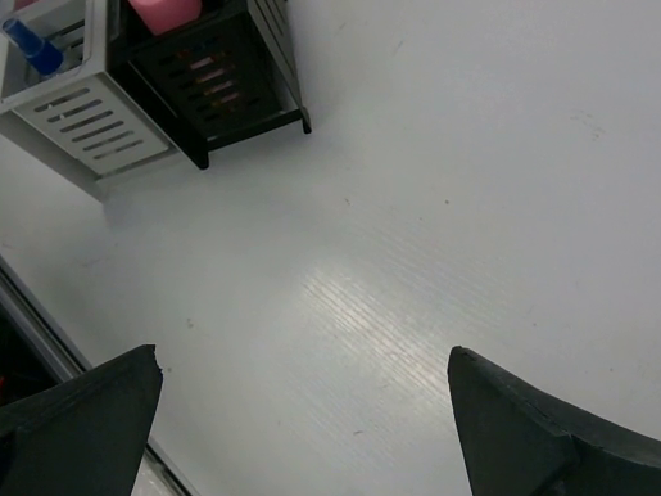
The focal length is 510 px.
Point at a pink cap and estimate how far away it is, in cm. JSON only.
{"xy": [163, 9], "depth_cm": 32.9}
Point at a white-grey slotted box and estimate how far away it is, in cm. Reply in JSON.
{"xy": [72, 118], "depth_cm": 38.5}
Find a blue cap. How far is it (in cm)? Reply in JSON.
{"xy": [46, 59], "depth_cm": 37.6}
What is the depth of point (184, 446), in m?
0.376
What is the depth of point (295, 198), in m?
0.417
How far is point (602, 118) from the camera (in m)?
0.358
